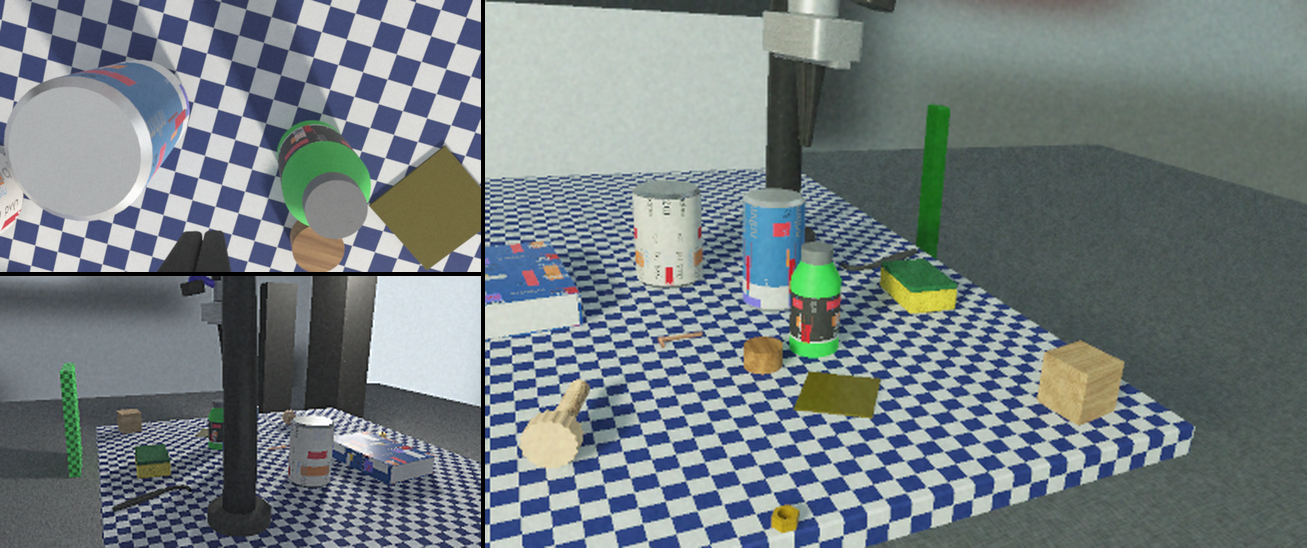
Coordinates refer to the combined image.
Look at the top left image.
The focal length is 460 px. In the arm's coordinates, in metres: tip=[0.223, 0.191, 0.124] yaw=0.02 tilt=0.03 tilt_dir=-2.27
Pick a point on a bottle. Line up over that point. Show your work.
Bottle: pixel (323, 180)
Spot straight below the gripper: (234, 120)
Offset right in the image ≈ 0.047 m
Offset up in the image ≈ -0.012 m
Image right, in the arm's axes = (cos(yaw), sin(yaw)) = (cos(0.02), sin(0.02)) = (1.000, 0.020)
Image up, in the arm's axes = (-sin(yaw), cos(yaw)) = (-0.020, 1.000)
Move = offset right * image right + offset up * image up = 0.047 * (1.000, 0.020) + (-0.012) * (-0.020, 1.000) = (0.047, -0.011) m
Target = tip + move = (0.223, 0.191) + (0.047, -0.011) = (0.270, 0.180) m
Length of the move = sqrt(0.047^2 + (-0.011)^2) = 0.048 m
Lined up before moving (within 0.02 m)? 0.048 >= 0.02, so no
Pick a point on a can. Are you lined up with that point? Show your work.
Can: pixel (95, 137)
Spot straight below the gripper: (234, 120)
Offset right in the image ≈ -0.053 m
Offset up in the image ≈ 0.017 m (measured parallel to the ground, though from here the point appears below the landing spot)
Image right, in the arm's axes = (cos(yaw), sin(yaw)) = (cos(0.02), sin(0.02)) = (1.000, 0.020)
Image up, in the arm's axes = (-sin(yaw), cos(yaw)) = (-0.020, 1.000)
Move = offset right * image right + offset up * image up = -0.053 * (1.000, 0.020) + 0.017 * (-0.020, 1.000) = (-0.053, 0.016) m
Target = tip + move = (0.223, 0.191) + (-0.053, 0.016) = (0.170, 0.207) m
Length of the move = sqrt((-0.053)^2 + 0.016^2) = 0.055 m
Lined up (within 0.02 m)? 0.055 >= 0.02, so no
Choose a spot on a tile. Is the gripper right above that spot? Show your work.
Tile: pixel (432, 208)
Spot straight below the gripper: (234, 120)
Offset right in the image ≈ 0.137 m
Offset up in the image ≈ -0.067 m
Image right, in the arm's axes = (cos(yaw), sin(yaw)) = (cos(0.02), sin(0.02)) = (1.000, 0.020)
Image up, in the arm's axes = (-sin(yaw), cos(yaw)) = (-0.020, 1.000)
Move = offset right * image right + offset up * image up = 0.137 * (1.000, 0.020) + (-0.067) * (-0.020, 1.000) = (0.138, -0.064) m
Target = tip + move = (0.223, 0.191) + (0.138, -0.064) = (0.361, 0.127) m
Length of the move = sqrt(0.138^2 + (-0.064)^2) = 0.152 m
Lined up (within 0.02 m)? 0.152 >= 0.02, so no
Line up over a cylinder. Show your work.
Cylinder: pixel (314, 249)
Spot straight below the gripper: (234, 120)
Offset right in the image ≈ 0.052 m
Offset up in the image ≈ -0.087 m
Image right, in the arm's axes = (cos(yaw), sin(yaw)) = (cos(0.02), sin(0.02)) = (1.000, 0.020)
Image up, in the arm's axes = (-sin(yaw), cos(yaw)) = (-0.020, 1.000)
Move = offset right * image right + offset up * image up = 0.052 * (1.000, 0.020) + (-0.087) * (-0.020, 1.000) = (0.054, -0.086) m
Target = tip + move = (0.223, 0.191) + (0.054, -0.086) = (0.277, 0.105) m
Length of the move = sqrt(0.054^2 + (-0.086)^2) = 0.102 m
Lined up before moving (within 0.02 m)? 0.102 >= 0.02, so no
